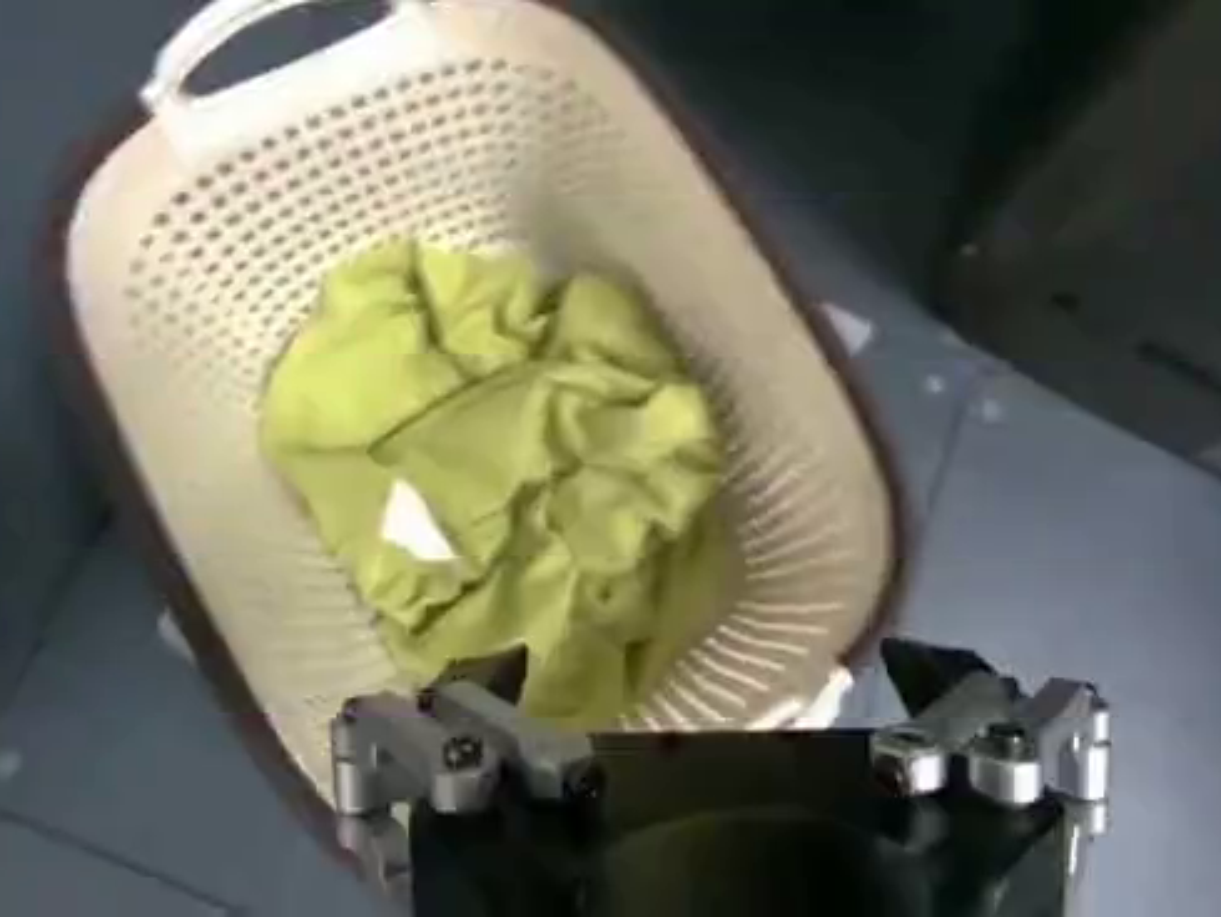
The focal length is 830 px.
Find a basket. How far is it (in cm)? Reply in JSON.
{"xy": [180, 300], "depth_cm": 45.1}
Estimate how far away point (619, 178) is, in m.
0.472
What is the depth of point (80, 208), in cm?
37.4
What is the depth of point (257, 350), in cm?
52.4
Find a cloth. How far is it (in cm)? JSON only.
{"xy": [514, 487], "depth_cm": 51.4}
